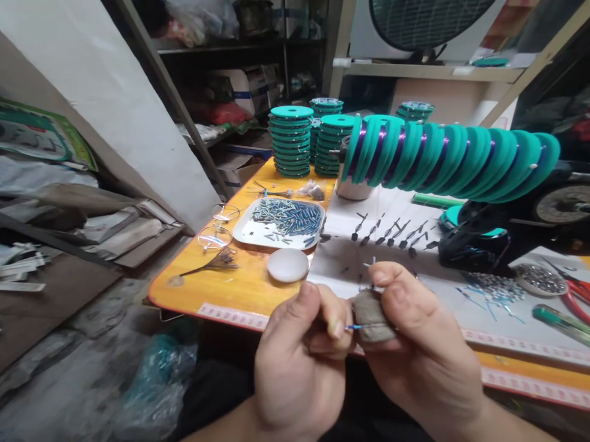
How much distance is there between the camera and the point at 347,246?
0.952ft

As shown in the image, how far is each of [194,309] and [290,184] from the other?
13.28 inches

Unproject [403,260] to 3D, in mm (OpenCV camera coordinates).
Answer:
(155, 75, 272)

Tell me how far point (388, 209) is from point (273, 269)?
25.4 cm

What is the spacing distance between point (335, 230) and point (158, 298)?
10.45 inches

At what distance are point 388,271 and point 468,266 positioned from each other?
222 millimetres

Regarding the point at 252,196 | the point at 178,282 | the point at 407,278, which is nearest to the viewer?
the point at 407,278

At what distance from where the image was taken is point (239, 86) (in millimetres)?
1057

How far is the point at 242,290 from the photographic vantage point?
0.26 meters

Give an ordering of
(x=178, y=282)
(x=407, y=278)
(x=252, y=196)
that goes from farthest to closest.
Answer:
(x=252, y=196) > (x=178, y=282) > (x=407, y=278)

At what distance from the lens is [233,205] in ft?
1.26

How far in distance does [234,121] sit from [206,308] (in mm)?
1164

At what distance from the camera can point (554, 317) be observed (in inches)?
8.16

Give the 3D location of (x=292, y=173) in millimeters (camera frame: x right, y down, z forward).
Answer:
(-5, -143, 446)

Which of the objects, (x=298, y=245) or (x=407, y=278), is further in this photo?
(x=298, y=245)

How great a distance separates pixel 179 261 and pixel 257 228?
5.04 inches

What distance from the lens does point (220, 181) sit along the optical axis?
111.2cm

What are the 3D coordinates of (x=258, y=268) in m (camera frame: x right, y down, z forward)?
(-0.051, 0.089, 0.281)

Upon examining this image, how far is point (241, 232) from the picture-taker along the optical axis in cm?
33.1

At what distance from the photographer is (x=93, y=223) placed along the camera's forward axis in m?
0.74

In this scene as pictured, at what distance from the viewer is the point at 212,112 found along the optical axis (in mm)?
1069
